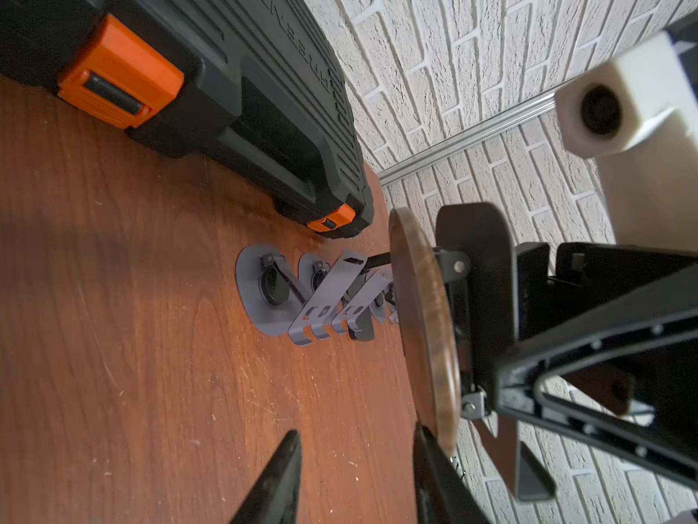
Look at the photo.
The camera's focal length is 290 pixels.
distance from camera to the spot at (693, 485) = 8.1 cm
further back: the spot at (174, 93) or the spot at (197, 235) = The spot at (197, 235)
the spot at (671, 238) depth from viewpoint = 10.9 cm
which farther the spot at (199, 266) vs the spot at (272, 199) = The spot at (272, 199)
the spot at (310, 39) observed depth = 37.2 cm
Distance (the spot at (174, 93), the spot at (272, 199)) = 16.3 cm
